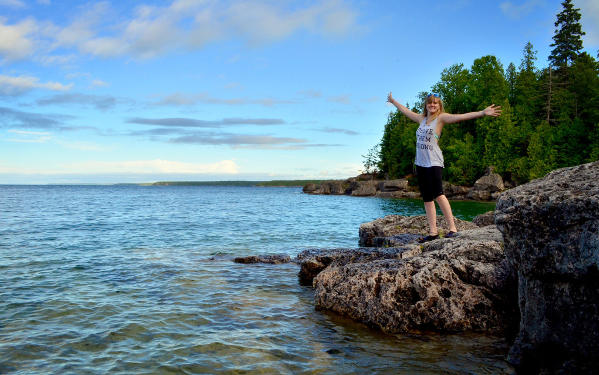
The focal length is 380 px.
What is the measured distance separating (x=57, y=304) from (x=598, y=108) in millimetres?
56395

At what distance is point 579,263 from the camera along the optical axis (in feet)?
11.6

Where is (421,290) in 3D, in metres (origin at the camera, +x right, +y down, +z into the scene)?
(1.81, 1.53, 5.69)

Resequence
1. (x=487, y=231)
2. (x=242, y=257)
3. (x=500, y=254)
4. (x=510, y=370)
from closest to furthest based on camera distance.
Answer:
(x=510, y=370) < (x=500, y=254) < (x=487, y=231) < (x=242, y=257)

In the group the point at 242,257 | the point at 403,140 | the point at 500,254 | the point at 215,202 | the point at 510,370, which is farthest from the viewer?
the point at 403,140

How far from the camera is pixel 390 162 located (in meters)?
77.5

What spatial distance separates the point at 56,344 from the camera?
5.29 metres

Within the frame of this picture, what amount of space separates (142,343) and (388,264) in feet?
12.9

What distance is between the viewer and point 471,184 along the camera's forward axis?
185 feet

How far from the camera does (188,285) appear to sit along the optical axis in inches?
330

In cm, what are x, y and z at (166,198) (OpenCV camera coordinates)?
(-2322, 200, 6706)

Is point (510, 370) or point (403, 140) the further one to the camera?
point (403, 140)

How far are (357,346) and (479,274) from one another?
218cm

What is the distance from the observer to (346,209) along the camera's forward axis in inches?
1406

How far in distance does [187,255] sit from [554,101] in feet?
192

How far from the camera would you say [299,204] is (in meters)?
46.6

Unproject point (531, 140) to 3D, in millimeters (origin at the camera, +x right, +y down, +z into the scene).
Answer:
(30043, -6130, 49812)

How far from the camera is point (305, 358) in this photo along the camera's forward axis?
4750mm

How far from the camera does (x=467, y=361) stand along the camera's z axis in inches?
175

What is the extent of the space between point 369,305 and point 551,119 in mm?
60969

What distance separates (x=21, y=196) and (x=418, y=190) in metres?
69.1

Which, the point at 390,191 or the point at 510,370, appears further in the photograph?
the point at 390,191

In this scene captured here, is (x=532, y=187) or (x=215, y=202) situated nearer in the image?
(x=532, y=187)
